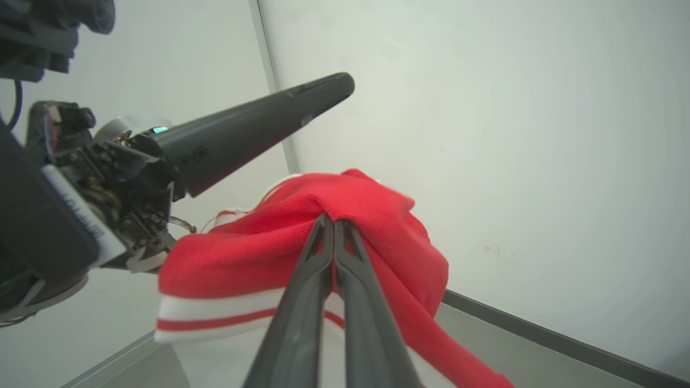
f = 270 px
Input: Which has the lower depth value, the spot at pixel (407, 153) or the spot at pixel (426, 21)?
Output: The spot at pixel (426, 21)
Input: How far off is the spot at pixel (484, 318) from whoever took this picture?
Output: 0.646 m
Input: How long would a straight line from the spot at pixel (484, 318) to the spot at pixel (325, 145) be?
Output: 0.643 m
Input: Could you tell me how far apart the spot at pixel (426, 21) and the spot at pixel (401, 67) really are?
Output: 0.089 m
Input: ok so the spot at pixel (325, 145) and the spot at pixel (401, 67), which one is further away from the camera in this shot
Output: The spot at pixel (325, 145)
